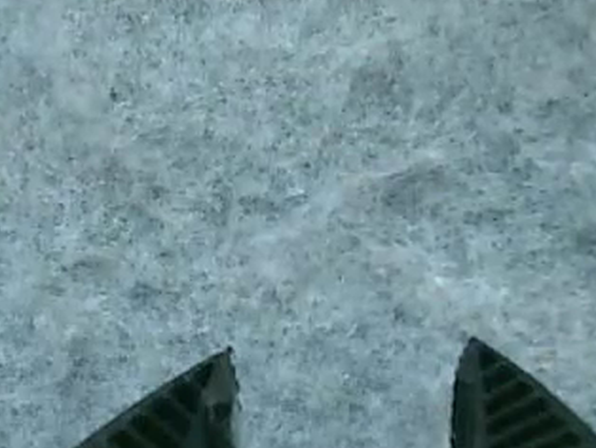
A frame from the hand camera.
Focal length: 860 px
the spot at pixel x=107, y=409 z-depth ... 141 millimetres.
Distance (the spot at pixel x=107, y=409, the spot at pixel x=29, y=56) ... 63 millimetres.
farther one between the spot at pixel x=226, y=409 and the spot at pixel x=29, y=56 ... The spot at pixel x=29, y=56.
